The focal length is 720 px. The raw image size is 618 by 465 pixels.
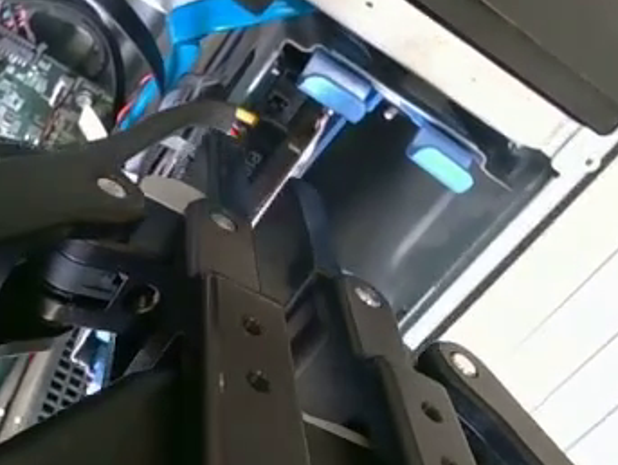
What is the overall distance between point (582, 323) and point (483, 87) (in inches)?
10.67

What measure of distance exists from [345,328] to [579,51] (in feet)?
0.262

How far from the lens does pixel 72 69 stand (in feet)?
0.985

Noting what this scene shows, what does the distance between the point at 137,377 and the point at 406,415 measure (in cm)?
3.5

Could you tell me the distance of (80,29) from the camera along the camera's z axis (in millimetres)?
294

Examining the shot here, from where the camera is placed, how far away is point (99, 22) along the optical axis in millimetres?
291

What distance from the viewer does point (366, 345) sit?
0.113 metres

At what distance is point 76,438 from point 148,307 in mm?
38

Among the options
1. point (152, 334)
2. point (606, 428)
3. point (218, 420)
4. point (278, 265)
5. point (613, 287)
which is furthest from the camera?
point (606, 428)

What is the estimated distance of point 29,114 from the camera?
0.304 m

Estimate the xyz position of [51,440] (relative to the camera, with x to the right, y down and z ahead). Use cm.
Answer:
(-2.7, 2.2, 7.2)

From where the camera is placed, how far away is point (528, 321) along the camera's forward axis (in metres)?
0.390

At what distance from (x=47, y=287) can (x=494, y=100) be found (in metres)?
0.102

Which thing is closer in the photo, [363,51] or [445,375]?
[445,375]

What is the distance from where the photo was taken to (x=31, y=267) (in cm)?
10.0

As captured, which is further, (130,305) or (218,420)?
(130,305)

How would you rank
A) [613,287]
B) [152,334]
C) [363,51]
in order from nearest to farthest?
[152,334] → [363,51] → [613,287]

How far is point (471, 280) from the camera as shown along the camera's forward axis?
182 millimetres

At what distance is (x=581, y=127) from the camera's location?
162 mm

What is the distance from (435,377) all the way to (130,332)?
0.164 feet

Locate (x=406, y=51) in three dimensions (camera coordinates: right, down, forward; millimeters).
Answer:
(20, -38, 150)

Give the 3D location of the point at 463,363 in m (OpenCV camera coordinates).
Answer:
(0.026, 0.022, 0.124)

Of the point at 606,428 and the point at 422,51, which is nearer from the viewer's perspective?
the point at 422,51
